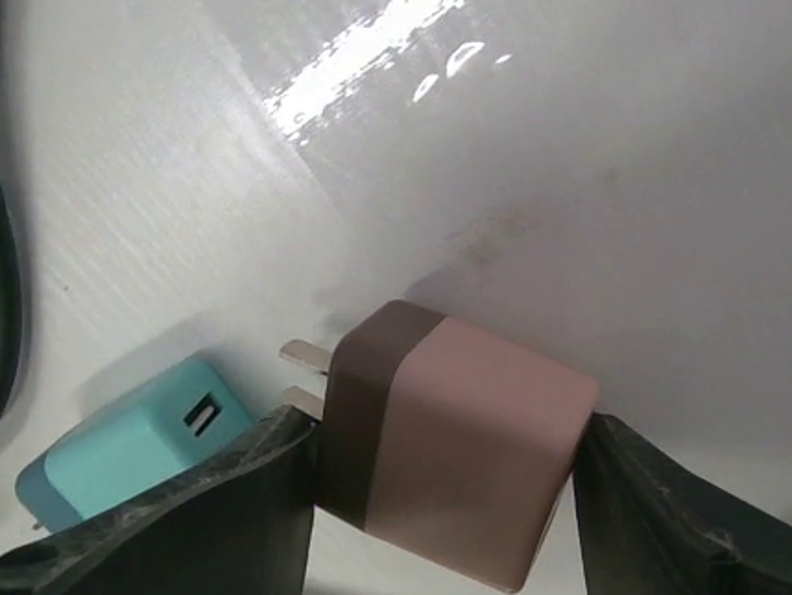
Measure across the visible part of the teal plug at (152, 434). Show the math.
True span ≈ 4.9 cm
Opposite edges: (28, 507), (229, 390)
Span in the image = √((229 - 28)² + (507 - 390)²) = 233 px
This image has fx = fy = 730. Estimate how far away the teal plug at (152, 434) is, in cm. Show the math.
Depth = focal length · true span / span in the image = 730 · 4.9 / 233 = 15.4 cm
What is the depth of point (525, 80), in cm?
12.5
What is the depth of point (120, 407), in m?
0.15
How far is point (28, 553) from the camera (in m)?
0.08
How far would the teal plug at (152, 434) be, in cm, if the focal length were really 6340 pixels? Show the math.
Depth = focal length · true span / span in the image = 6340 · 4.9 / 233 = 133.3 cm
